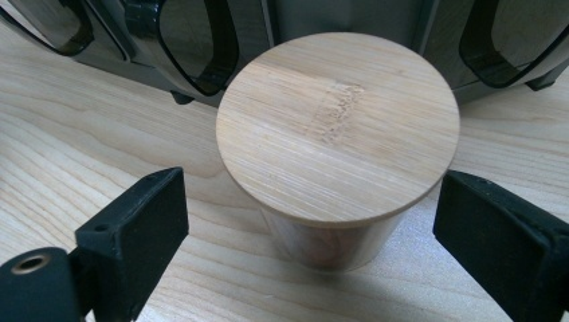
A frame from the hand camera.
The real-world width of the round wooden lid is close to 2.5 in.
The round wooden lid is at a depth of 3.1 in.
